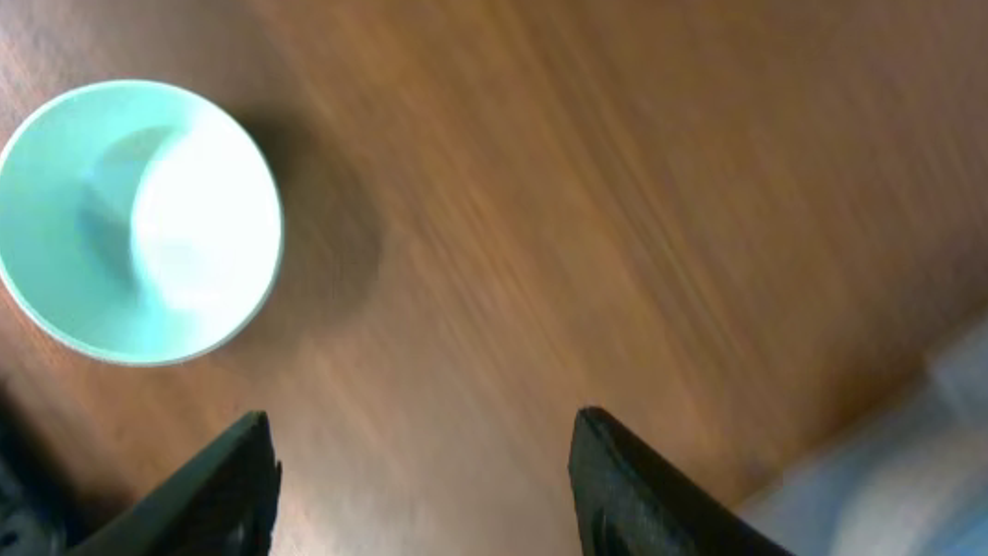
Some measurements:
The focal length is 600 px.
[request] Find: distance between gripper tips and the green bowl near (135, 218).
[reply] 0.236m.
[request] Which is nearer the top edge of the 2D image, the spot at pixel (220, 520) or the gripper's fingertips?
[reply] The gripper's fingertips.
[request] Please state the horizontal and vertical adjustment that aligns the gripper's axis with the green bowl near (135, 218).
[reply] Left 0.139m, down 0.048m.
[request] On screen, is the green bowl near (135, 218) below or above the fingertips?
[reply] Above.
